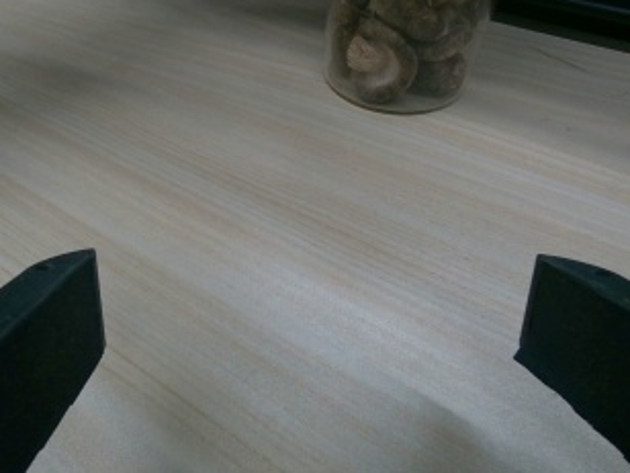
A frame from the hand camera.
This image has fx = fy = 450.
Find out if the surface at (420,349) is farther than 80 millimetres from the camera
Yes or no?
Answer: Yes.
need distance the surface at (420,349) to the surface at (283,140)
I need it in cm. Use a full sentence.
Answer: The Euclidean distance from the surface at (420,349) to the surface at (283,140) measures 9.6 centimetres.
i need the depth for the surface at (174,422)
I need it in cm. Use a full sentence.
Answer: Relative to the camera, the surface at (174,422) sits at a depth of 10.6 centimetres.
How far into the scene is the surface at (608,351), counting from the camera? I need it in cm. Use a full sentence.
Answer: From the viewpoint of this photo, the surface at (608,351) is 7.6 centimetres away.
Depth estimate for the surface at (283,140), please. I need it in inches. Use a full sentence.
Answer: The z-distance from the camera to the surface at (283,140) is 7.0 inches.
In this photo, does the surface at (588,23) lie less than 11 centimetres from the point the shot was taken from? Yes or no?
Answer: No.
